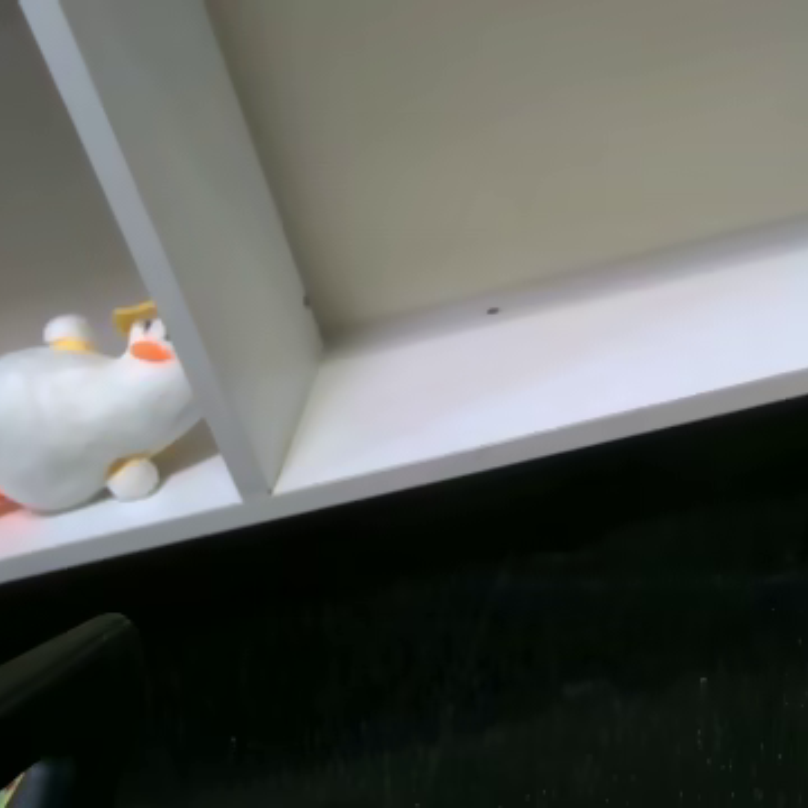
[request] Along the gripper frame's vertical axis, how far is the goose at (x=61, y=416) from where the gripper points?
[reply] Down: 8.0 centimetres
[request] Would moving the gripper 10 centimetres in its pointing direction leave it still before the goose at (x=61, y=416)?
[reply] Yes
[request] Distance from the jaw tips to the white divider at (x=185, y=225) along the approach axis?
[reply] 21.9 centimetres
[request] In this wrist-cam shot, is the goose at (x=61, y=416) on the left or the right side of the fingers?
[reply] Left
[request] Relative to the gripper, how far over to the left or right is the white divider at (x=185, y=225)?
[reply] Left: 12.9 centimetres
